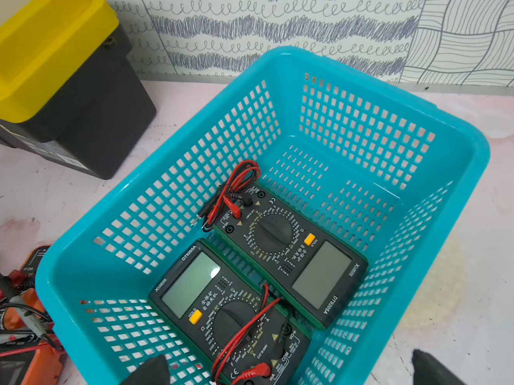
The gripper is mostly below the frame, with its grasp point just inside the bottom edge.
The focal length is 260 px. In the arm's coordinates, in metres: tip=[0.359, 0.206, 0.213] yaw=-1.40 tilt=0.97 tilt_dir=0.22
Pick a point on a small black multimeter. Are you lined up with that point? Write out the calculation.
Small black multimeter: pixel (315, 270)
Spot straight below the gripper: (300, 374)
Offset right in the picture ≈ 0.018 m
Offset up in the picture ≈ 0.091 m
Picture right, in the arm's axes = (cos(yaw), sin(yaw)) = (cos(-1.40), sin(-1.40)) = (0.170, -0.985)
Picture up, in the arm's axes = (-sin(yaw), cos(yaw)) = (0.985, 0.170)
Move = offset right × picture right + offset up × picture up = 0.018 × (0.170, -0.985) + 0.091 × (0.985, 0.170) = (0.093, -0.002) m
Goal = tip + move = (0.359, 0.206) + (0.093, -0.002) = (0.452, 0.204) m
Distance to move = √(0.093² + (-0.002)²) = 0.093 m
Lined up (within 0.02 m)? 0.093 ≥ 0.02, so no
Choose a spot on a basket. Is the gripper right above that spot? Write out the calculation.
Basket: pixel (372, 162)
Spot straight below the gripper: (300, 374)
Offset right in the picture ≈ 0.096 m
Offset up in the picture ≈ 0.221 m
Picture right, in the arm's axes = (cos(yaw), sin(yaw)) = (cos(-1.40), sin(-1.40)) = (0.170, -0.985)
Picture up, in the arm's axes = (-sin(yaw), cos(yaw)) = (0.985, 0.170)
Move = offset right × picture right + offset up × picture up = 0.096 × (0.170, -0.985) + 0.221 × (0.985, 0.170) = (0.234, -0.057) m
Goal = tip + move = (0.359, 0.206) + (0.234, -0.057) = (0.593, 0.149) m
Distance to move = √(0.234² + (-0.057)²) = 0.241 m
Lined up (within 0.02 m)? 0.241 ≥ 0.02, so no
